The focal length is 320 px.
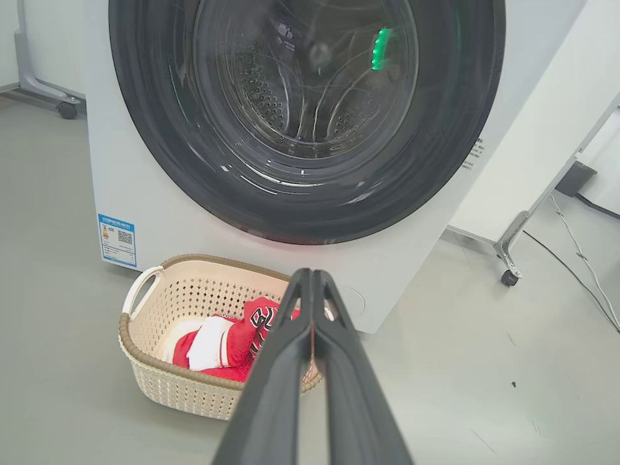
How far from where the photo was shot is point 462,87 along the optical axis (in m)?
0.356

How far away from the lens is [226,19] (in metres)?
0.383

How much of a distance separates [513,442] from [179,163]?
0.716 m

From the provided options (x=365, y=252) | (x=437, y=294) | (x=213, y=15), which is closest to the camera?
(x=213, y=15)

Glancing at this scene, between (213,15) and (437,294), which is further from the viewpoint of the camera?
(437,294)

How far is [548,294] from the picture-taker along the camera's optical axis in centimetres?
99.1

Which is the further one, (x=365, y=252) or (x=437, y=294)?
(x=437, y=294)

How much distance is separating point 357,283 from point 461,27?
393 mm

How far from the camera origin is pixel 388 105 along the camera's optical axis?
410 mm

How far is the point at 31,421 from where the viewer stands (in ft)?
1.110

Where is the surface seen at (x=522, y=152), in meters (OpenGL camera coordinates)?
(0.610, 0.230, -0.887)

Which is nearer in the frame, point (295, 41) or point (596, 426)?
point (295, 41)

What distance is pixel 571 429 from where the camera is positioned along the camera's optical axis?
568 mm

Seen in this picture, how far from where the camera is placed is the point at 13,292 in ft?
1.492

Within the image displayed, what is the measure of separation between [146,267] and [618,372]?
1157 millimetres

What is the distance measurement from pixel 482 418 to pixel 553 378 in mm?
273

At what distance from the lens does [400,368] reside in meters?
0.582

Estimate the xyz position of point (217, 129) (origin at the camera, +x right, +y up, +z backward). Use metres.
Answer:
(-0.122, 0.138, -0.431)

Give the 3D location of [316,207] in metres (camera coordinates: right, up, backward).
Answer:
(0.010, 0.035, -0.449)

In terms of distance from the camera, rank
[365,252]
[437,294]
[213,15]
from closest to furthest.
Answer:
[213,15] → [365,252] → [437,294]

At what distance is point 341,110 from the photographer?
0.427 metres

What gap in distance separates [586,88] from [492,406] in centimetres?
82.3

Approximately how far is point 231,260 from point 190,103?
23.2cm
